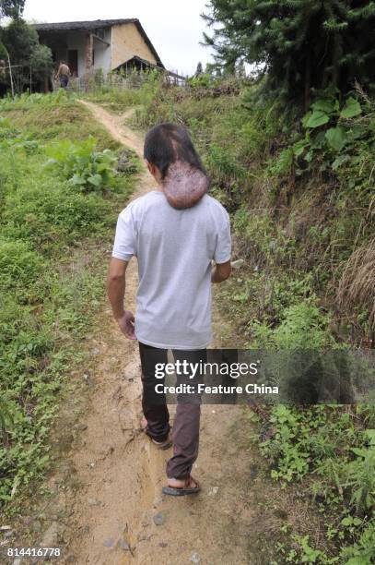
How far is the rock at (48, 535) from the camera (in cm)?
234.4
